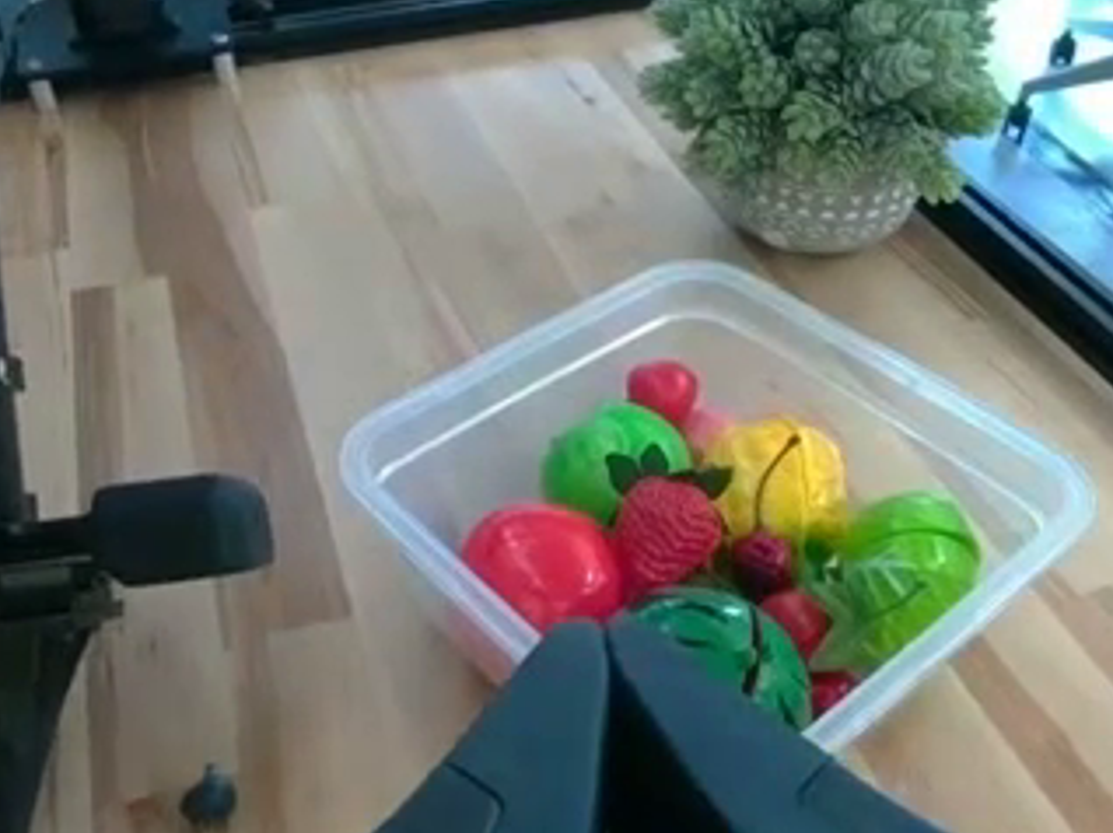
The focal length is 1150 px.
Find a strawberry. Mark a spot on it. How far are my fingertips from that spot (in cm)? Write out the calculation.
Where the fingertips would meet: at (607, 670), depth ≈ 10.9 cm
Strawberry: at (666, 537), depth ≈ 34.9 cm
Forward = object depth - fingertip depth = 34.9 - 10.9 = 24.0 cm
Right of the fingertips ≈ 4.1 cm
Down from the fingertips ≈ 0.0 cm
Distance = √(forward² + right² + down²) = √(24.0² + 4.1² + 0.0²) = 24.3 cm
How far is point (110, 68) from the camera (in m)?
0.670
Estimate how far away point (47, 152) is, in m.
0.627
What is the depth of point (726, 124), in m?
0.477
